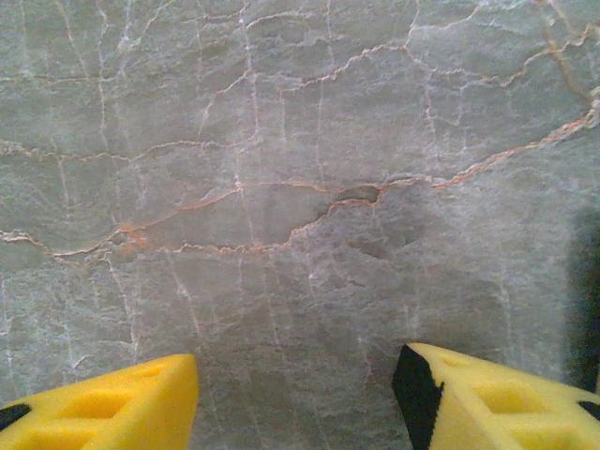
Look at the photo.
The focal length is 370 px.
The scene depth at point (46, 360) is 4.4 in.
The photo places point (319, 144) at a depth of 3.8 in.
From where the picture was taken, point (84, 267) is about 4.3 in away.
Taking depth into account, point (319, 144) and point (84, 267) are 3.1 in apart.
The camera sees point (561, 71) at a depth of 3.4 in.
